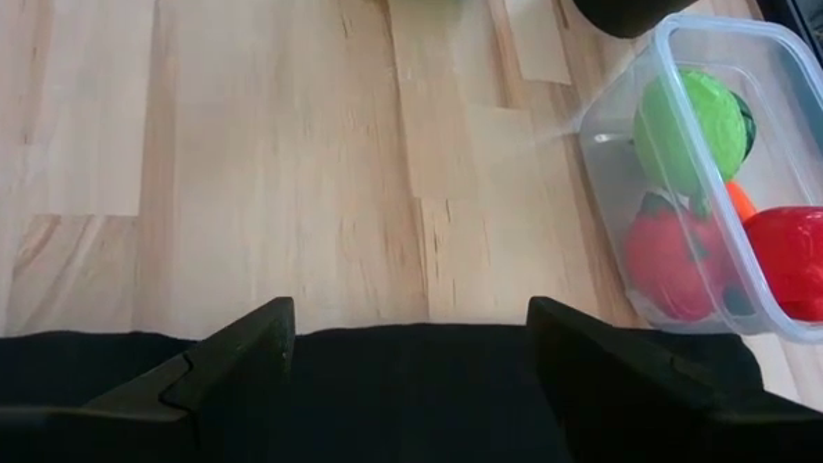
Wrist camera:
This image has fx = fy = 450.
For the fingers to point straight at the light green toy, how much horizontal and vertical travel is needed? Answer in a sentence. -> To face the light green toy head-on, the hand should translate 5.3 inches right and 1.0 inches up.
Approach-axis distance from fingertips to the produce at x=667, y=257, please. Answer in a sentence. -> In the pointing direction, the distance still to close between the jaws and the produce at x=667, y=257 is 4.8 inches.
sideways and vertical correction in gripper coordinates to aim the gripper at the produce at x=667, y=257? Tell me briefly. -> Move the gripper 5.6 inches right and 1.4 inches down.
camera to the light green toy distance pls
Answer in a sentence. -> The image puts the light green toy at a depth of 9.1 inches.
